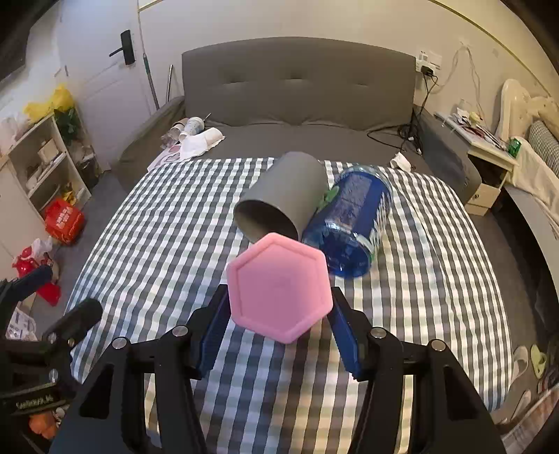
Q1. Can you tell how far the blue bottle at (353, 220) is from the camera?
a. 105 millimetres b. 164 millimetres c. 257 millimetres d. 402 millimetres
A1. b.

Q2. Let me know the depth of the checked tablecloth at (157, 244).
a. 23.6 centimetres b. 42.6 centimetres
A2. a.

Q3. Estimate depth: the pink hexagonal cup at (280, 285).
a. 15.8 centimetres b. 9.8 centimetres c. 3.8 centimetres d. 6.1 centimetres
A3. b.

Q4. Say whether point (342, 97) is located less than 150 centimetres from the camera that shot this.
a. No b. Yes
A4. b.

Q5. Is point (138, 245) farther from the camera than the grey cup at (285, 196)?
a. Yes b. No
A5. a.

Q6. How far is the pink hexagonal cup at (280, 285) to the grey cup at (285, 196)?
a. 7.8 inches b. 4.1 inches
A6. b.

